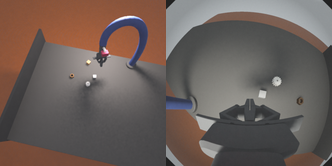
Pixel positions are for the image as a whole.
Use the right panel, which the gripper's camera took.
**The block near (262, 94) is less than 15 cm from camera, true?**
No.

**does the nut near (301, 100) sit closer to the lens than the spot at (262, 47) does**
Yes.

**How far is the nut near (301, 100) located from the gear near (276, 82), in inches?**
About 6.3 in.

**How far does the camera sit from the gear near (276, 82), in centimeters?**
About 27.0 cm.

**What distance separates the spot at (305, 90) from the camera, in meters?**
About 0.274 m.

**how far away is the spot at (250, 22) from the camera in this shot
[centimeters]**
About 46.9 cm.

